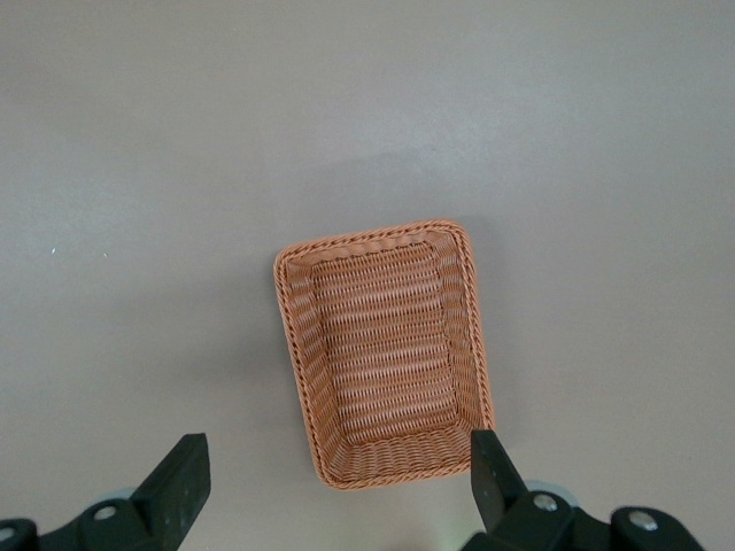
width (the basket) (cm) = 24
